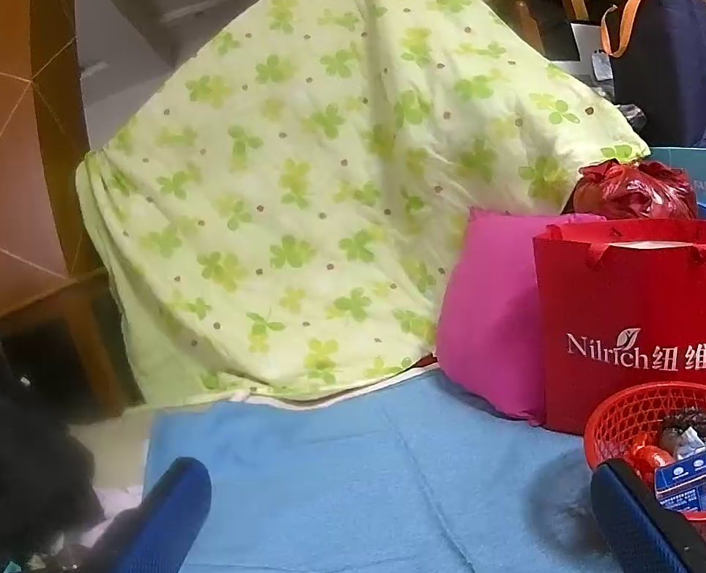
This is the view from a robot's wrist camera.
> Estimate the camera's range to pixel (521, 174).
88.3 centimeters
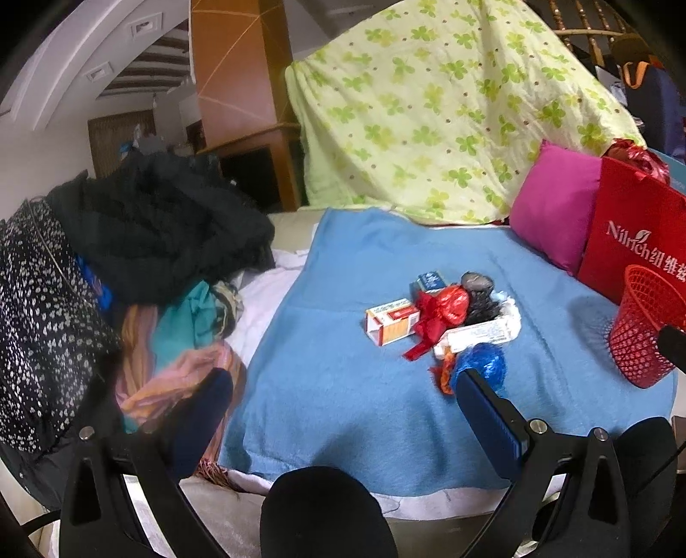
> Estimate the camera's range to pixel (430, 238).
77.2 centimeters
